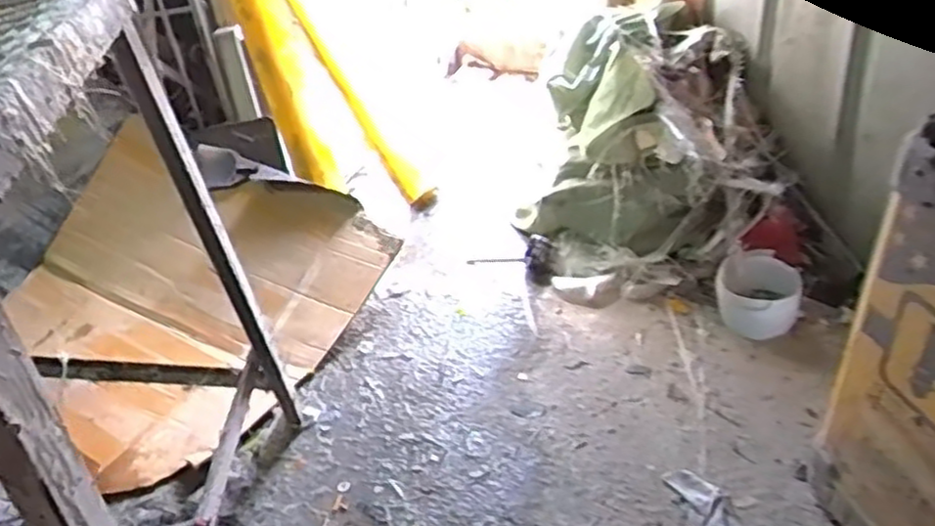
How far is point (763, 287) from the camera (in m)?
1.363
